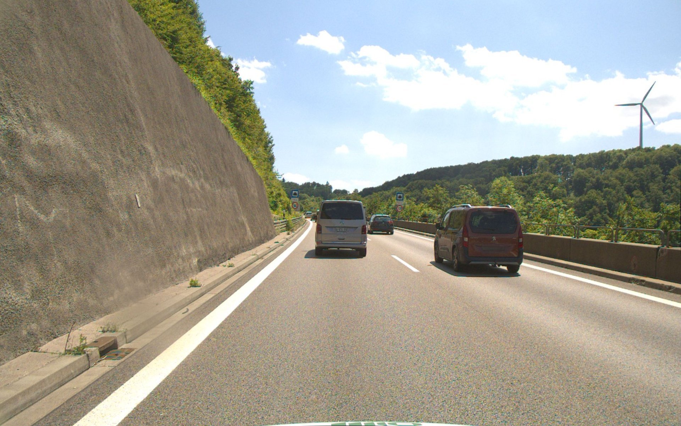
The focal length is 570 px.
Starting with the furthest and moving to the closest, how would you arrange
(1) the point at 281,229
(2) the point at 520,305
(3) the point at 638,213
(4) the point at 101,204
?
(1) the point at 281,229 → (3) the point at 638,213 → (2) the point at 520,305 → (4) the point at 101,204

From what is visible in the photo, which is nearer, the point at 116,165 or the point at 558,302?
the point at 116,165

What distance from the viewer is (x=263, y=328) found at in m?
7.48

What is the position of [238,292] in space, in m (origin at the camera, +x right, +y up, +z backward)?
(-2.02, -1.49, -10.78)

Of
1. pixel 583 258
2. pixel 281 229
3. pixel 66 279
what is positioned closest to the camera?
pixel 66 279

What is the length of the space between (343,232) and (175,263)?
29.4ft

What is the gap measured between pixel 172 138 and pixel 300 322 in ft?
23.2

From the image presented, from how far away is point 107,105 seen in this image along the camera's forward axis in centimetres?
958

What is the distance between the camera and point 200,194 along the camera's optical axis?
48.8 ft

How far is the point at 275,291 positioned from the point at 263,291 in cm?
25

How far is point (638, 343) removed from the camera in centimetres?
708

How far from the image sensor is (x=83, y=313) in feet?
22.3

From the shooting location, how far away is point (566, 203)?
1607 inches

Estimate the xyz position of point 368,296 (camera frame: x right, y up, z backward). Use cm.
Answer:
(42, -154, -1069)

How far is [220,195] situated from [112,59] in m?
7.62

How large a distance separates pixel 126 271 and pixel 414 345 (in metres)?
4.53

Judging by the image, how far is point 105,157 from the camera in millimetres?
8900

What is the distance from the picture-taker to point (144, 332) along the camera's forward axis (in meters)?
7.16

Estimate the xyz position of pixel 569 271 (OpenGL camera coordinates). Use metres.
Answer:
(6.33, -1.66, -16.25)

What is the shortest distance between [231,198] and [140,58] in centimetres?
786

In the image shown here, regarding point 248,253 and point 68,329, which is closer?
point 68,329

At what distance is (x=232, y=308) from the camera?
9.00m

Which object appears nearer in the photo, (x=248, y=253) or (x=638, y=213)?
(x=248, y=253)
